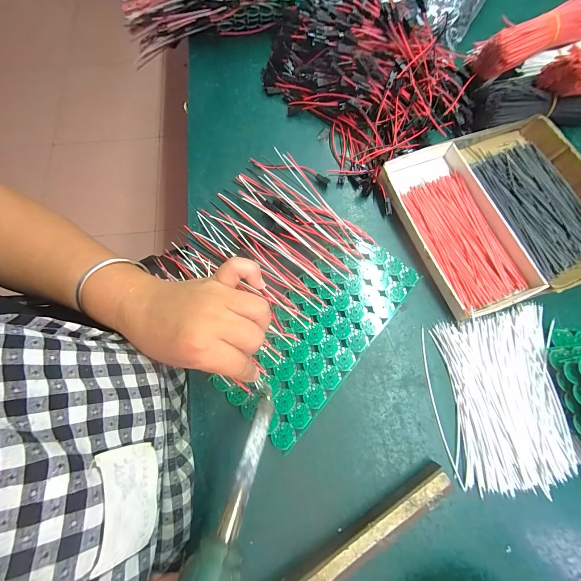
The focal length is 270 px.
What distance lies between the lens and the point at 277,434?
0.239 meters

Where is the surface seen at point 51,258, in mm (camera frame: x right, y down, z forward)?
(-195, -26, 218)

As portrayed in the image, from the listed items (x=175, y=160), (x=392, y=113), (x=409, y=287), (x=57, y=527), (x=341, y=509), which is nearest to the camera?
(x=57, y=527)

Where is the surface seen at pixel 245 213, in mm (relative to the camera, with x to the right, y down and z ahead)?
(-50, -87, 300)

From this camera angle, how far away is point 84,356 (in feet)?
0.584

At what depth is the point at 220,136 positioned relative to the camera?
337mm

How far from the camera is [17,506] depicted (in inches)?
4.97

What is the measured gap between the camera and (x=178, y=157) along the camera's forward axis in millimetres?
1351

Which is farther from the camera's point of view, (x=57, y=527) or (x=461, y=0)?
(x=461, y=0)

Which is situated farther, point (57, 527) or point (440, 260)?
point (440, 260)

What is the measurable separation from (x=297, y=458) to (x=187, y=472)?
9.5cm

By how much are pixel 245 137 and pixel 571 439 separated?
1.501 feet

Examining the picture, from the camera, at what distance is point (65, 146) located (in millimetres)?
1313

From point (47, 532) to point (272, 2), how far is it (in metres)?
0.546

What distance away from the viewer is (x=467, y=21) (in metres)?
0.351

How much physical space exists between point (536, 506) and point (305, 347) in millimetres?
235

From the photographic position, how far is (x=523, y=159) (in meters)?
0.313

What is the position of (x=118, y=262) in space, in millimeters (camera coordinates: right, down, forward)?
(-146, -24, 228)

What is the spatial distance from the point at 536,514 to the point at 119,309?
38.4 centimetres

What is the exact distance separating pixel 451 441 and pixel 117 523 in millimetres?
262

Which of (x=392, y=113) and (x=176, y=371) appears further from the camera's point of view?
(x=392, y=113)

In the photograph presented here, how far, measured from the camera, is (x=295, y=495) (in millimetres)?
237

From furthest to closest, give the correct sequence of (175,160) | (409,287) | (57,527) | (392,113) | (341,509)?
(175,160)
(392,113)
(409,287)
(341,509)
(57,527)
